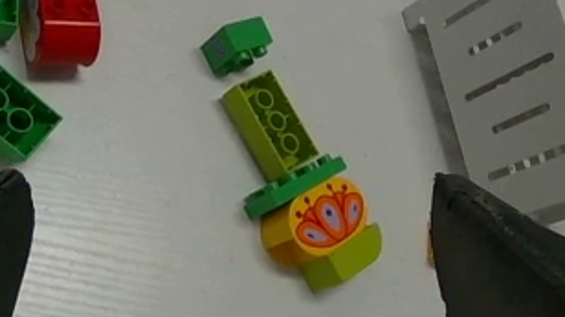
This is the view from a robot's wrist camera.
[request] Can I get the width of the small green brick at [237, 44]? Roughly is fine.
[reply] 0.03 m
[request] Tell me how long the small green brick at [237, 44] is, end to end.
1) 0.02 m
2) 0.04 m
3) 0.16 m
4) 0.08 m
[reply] 2) 0.04 m
